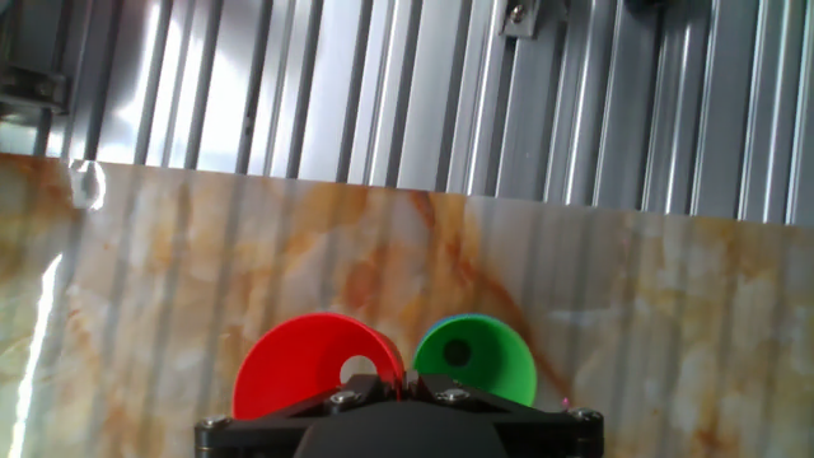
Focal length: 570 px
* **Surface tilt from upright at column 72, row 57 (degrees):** 90
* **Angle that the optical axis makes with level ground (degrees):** 87
